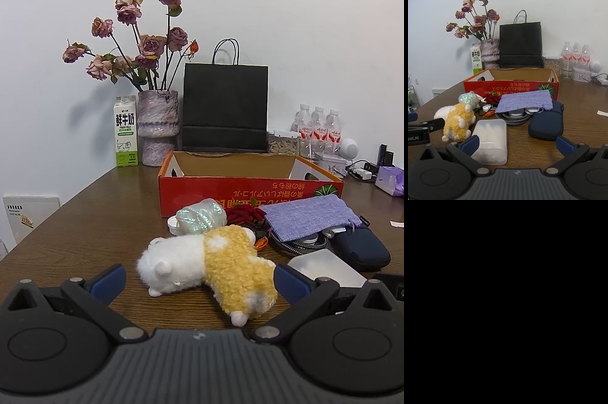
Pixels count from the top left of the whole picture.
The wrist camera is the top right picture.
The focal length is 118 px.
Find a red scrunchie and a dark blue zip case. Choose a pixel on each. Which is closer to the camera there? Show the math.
Red scrunchie: pixel (493, 99), depth ≈ 34.5 cm
Dark blue zip case: pixel (547, 122), depth ≈ 24.0 cm
Depths: 24.0 < 34.5
Closer: dark blue zip case
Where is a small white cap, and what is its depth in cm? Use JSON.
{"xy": [487, 107], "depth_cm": 33.8}
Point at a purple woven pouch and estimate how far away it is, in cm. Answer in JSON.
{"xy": [526, 100], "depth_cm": 30.3}
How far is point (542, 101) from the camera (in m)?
0.29
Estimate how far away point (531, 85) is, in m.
0.35
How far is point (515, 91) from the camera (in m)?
0.37
